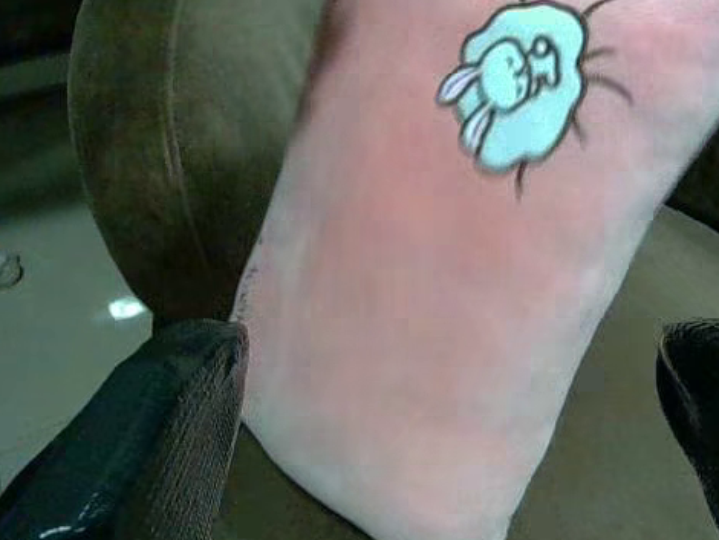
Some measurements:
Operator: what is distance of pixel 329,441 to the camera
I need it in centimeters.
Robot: Roughly 40.4 cm.
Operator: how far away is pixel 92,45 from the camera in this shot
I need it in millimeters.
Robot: Roughly 502 mm.
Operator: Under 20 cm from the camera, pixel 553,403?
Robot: No.
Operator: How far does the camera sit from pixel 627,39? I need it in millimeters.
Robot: Roughly 291 mm.
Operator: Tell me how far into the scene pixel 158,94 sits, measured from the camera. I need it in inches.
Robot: Roughly 20.0 in.
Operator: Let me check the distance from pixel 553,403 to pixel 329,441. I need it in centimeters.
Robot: Roughly 14.7 cm.
